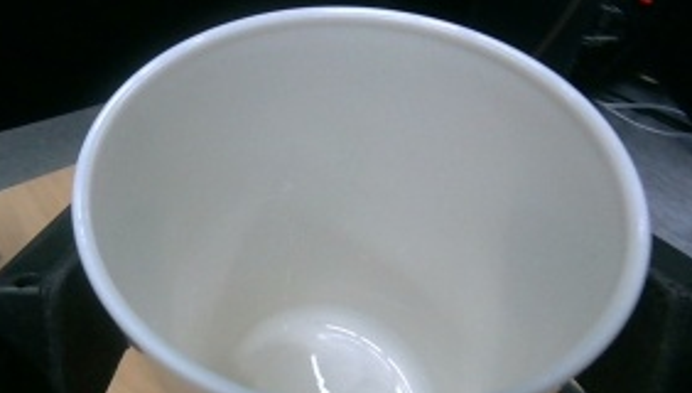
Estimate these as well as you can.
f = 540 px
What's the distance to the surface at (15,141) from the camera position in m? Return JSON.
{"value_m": 0.981}
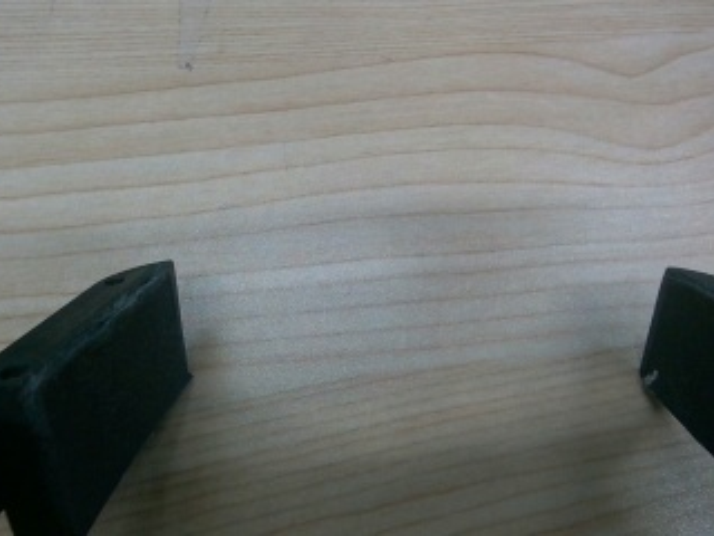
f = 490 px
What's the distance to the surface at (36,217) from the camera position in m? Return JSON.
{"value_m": 0.116}
